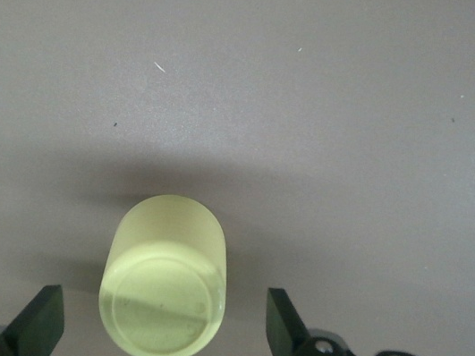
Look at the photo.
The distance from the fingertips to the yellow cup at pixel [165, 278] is 2.0 centimetres.
